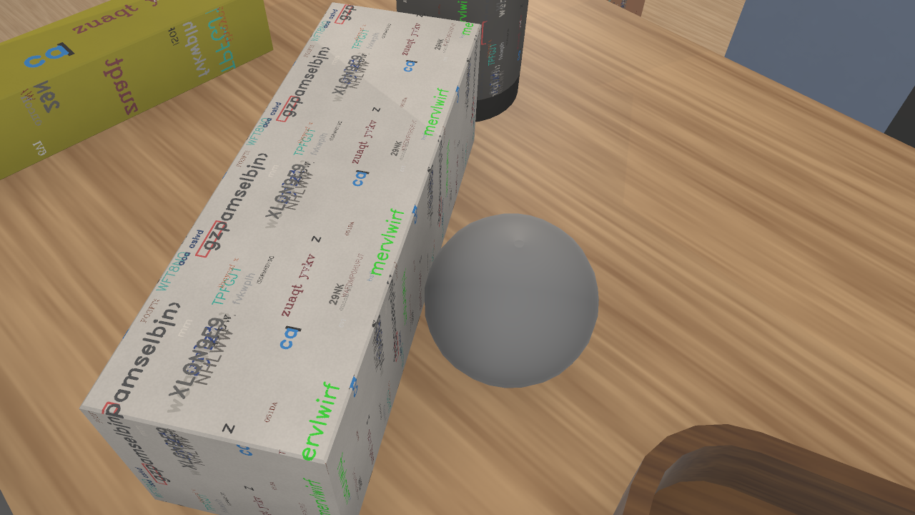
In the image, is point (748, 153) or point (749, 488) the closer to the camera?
point (749, 488)

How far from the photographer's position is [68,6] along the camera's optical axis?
1790 millimetres

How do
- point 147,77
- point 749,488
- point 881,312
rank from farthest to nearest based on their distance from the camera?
point 147,77
point 881,312
point 749,488

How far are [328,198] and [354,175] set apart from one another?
0.014m

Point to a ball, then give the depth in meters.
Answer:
[511,300], 0.235 meters

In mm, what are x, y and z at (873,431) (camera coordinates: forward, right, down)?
(274, 164, 69)

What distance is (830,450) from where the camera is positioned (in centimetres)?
26.9

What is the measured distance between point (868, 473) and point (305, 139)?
0.228 m

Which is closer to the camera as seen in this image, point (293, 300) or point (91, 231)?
point (293, 300)

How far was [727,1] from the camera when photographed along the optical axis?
1898 millimetres

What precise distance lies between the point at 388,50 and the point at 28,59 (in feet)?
0.611

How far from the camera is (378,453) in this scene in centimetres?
26.3

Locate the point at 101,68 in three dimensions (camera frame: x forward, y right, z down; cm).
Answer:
(35.1, -18.0, -9.5)

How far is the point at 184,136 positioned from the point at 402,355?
188mm

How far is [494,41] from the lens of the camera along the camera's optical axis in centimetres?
35.0

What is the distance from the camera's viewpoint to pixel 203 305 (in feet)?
0.712

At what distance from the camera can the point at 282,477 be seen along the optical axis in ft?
0.662

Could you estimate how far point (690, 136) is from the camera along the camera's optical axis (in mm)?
384
